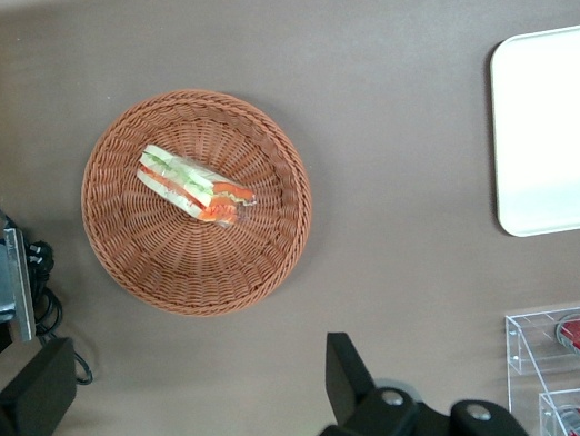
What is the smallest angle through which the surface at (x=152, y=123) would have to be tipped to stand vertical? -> About 32°.
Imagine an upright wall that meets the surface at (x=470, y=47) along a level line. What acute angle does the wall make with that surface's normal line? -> About 0°.
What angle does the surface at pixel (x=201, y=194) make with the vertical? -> About 53°.
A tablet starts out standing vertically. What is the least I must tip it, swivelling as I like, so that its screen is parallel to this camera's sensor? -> About 75°.
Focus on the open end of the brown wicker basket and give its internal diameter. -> About 27 cm.
